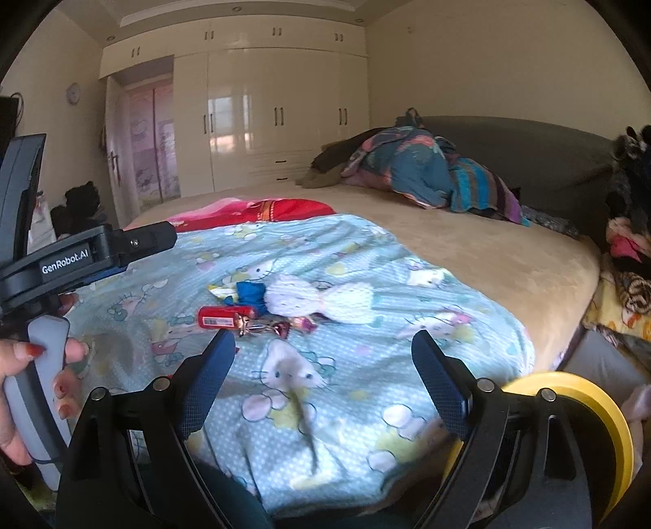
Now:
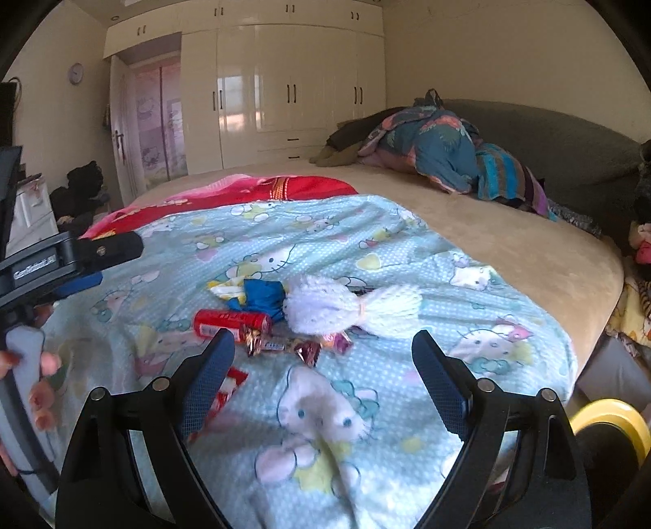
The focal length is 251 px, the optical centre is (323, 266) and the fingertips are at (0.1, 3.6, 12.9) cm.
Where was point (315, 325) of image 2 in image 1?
[285, 308]
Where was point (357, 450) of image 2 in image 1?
[314, 393]
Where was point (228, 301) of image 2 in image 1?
[224, 299]
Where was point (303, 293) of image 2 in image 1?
[277, 286]
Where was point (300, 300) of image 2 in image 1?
[275, 291]
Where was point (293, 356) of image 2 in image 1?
[272, 334]
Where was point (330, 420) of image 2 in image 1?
[296, 374]
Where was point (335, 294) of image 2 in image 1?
[300, 287]
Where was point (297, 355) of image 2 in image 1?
[275, 332]
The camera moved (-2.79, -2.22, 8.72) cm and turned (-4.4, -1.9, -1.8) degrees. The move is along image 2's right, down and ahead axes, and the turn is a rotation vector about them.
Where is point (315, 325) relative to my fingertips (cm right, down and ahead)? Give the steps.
Match in image 1: (285, 308)
Lens distortion: small
Corrected for the turn = (285, 308) rotated by (4.4, 1.9, 1.8) degrees = (293, 287)
Shift in y = 287 - 325 = -38 px
Pixels from centre = 287 - 266 = 21 px
Depth = (focal length * move down - pixels from centre * move ahead) / shift = (251 * (-2.22) - 21 * 8.72) / (-38) = (-557.22 - 183.12) / (-38) = -740.34 / (-38) = 19.5 cm
Right of the camera = (x - centre x) * depth / focal length = (315 - 323) * 19.5 / 251 = -0.6 cm
Down from the camera = (y - centre y) * depth / focal length = (325 - 266) * 19.5 / 251 = 4.6 cm
From the fingertips = (right, down, depth) - fingertips = (-0.6, 4.6, 19.5) - (0.1, 3.6, 12.9) = (-0.7, 1.0, 6.6) cm
If I closed now, would that point be between the fingertips? no
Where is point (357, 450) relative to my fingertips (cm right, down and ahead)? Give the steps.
Match in image 1: (314, 393)
Lens distortion: too large to triangulate
Estimated depth ~ 13.5 cm
Right of the camera ~ 2.3 cm
Down from the camera ~ 12.4 cm
From the fingertips = (right, down, depth) - fingertips = (2.3, 12.4, 13.5) - (0.1, 3.6, 12.9) = (2.2, 8.8, 0.6) cm
If I closed now, would that point be between the fingertips? no
